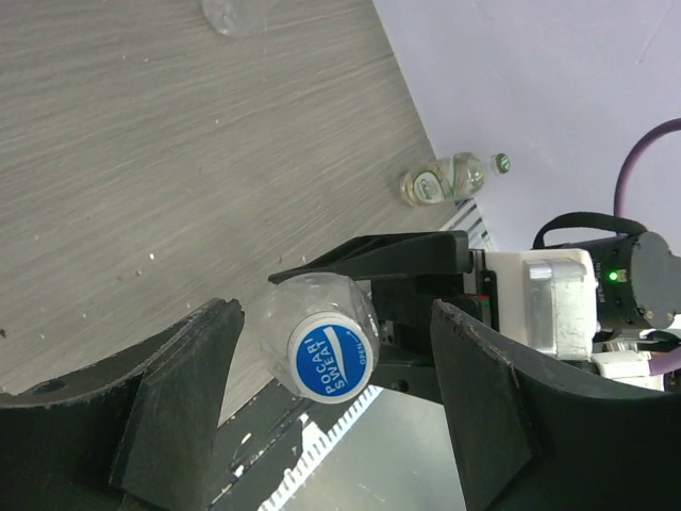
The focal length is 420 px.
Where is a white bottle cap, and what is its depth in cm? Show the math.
Pixel: (330, 348)
Opposite edges: (309, 316), (350, 398)
Apparent size = √((350 - 309)² + (398 - 316)²) = 92 px
Real size ≈ 3.2 cm
Distance from the camera = focal length · real size / apparent size = 420 · 3.2 / 92 = 14.6 cm
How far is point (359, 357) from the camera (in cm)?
14.6
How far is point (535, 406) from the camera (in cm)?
7.0
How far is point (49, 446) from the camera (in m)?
0.053
